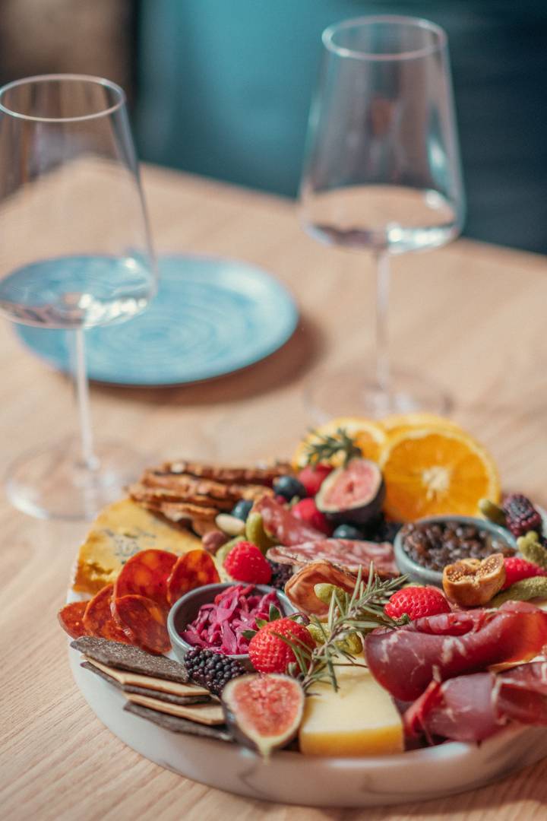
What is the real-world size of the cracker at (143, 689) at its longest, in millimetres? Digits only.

57

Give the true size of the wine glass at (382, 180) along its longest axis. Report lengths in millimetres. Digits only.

232

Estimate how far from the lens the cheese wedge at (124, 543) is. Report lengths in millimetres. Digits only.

754

